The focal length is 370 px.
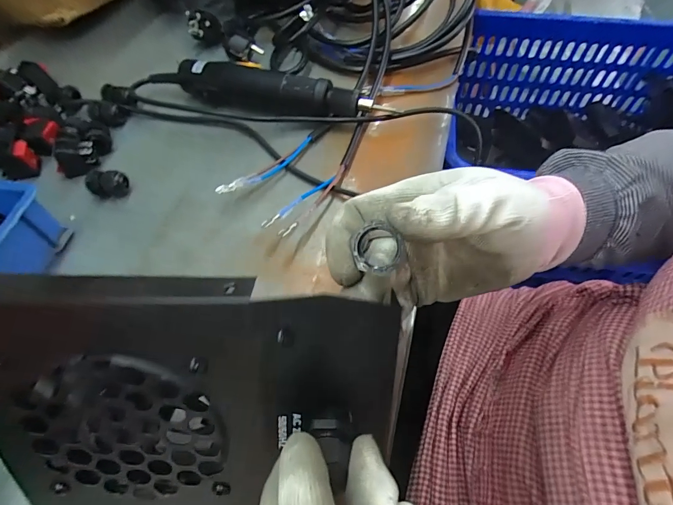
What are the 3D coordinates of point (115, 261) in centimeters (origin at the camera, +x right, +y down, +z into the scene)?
(-18.3, 0.8, 30.3)

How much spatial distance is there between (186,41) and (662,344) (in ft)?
1.96

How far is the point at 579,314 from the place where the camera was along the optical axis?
31.6cm

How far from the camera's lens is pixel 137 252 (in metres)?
0.31

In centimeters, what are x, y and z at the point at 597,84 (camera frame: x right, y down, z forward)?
(53.0, -34.1, 74.4)

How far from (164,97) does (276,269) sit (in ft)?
0.91

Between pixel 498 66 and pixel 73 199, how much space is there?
77.3 centimetres

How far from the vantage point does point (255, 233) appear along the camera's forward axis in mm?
327

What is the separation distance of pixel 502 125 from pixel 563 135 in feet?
0.66

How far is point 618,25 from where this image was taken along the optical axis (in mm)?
658

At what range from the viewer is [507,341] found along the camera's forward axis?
0.34 metres

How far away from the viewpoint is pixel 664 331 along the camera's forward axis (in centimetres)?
19.9

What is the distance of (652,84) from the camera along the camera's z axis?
0.73 meters

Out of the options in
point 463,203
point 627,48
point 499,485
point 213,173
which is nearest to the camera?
point 463,203

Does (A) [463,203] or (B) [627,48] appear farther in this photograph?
(B) [627,48]

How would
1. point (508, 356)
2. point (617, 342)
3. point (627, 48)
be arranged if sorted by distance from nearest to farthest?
point (617, 342), point (508, 356), point (627, 48)

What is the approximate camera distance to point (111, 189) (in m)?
0.34

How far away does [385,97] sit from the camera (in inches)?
16.69

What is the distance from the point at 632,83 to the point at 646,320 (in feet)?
2.48

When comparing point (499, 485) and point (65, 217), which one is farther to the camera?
point (65, 217)

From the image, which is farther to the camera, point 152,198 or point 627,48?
point 627,48

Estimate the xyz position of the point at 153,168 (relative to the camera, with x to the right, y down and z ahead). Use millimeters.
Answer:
(-187, -86, 374)

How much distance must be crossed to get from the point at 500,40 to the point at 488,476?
737mm
